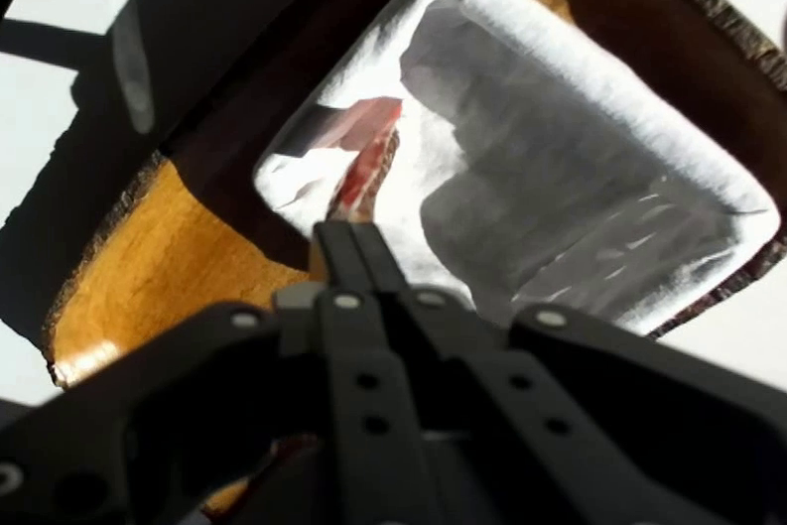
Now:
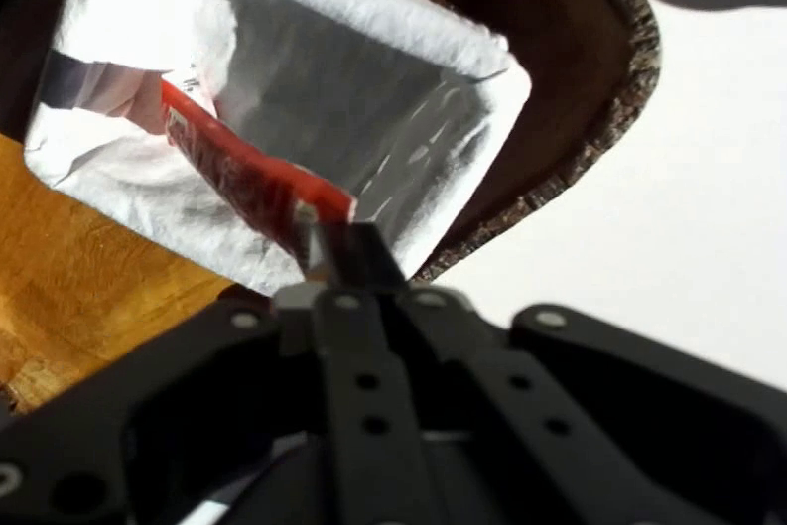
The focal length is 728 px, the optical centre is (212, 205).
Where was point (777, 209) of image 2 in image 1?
out of view
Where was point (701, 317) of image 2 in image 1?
out of view
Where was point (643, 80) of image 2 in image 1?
out of view
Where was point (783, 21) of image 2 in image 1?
out of view
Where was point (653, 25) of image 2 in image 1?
out of view
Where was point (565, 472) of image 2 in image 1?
on the gripper
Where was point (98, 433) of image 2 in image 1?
on the gripper
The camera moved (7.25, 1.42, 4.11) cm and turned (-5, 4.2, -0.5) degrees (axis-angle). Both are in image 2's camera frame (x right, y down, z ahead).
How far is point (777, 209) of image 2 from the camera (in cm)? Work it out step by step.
Match in image 1: out of view, so can't triangulate
Depth by eye ≈ 36.3 cm
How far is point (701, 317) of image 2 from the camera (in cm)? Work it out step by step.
Match in image 1: out of view, so can't triangulate
Depth by eye ≈ 40.3 cm
